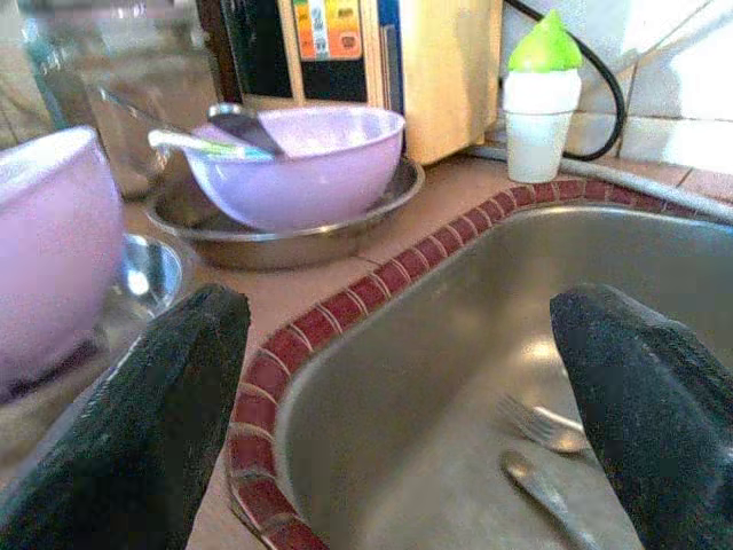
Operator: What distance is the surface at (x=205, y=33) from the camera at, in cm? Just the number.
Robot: 39.7
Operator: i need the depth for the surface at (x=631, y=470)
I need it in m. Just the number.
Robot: 0.073
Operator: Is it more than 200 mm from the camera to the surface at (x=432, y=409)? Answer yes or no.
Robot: Yes
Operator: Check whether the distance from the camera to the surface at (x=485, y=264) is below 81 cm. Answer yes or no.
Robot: Yes
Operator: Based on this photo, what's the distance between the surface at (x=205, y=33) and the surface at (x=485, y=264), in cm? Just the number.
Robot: 30.9
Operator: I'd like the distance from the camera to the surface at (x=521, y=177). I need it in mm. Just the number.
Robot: 365
